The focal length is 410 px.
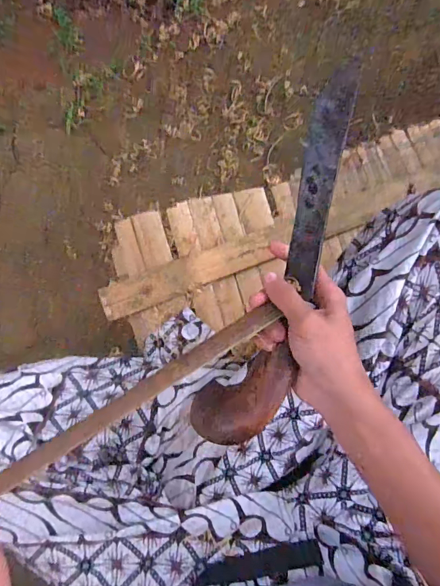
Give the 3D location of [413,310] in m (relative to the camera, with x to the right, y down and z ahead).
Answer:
(0.186, 0.017, 0.392)

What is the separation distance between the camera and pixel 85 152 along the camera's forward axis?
110.9 cm

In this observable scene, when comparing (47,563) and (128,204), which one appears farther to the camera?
(128,204)

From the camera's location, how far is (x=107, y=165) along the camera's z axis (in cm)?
110.7

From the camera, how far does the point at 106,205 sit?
3.589 feet

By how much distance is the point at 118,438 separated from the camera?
17.89 inches

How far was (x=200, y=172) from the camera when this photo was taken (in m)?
1.08

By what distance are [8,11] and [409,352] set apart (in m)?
1.45

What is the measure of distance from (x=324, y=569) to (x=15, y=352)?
3.081ft

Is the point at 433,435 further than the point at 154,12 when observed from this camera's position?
No

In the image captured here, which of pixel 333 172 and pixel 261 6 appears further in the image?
pixel 261 6

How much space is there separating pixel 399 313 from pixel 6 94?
48.06 inches

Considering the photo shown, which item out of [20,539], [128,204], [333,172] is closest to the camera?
[333,172]

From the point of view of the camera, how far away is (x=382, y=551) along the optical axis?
1.299 ft

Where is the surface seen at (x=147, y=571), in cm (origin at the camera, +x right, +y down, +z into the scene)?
(-7.4, 28.4, 41.3)

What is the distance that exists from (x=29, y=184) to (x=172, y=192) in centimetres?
38.9

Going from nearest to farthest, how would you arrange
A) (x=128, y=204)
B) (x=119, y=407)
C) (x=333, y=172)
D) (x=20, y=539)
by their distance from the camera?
1. (x=119, y=407)
2. (x=333, y=172)
3. (x=20, y=539)
4. (x=128, y=204)

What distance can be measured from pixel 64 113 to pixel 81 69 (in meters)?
0.15

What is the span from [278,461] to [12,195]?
99.8cm

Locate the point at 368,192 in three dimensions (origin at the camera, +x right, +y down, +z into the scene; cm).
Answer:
(20.6, -14.0, 56.5)

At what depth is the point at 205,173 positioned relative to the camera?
3.537 ft

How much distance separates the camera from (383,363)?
406mm

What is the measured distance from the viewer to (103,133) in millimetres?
1118
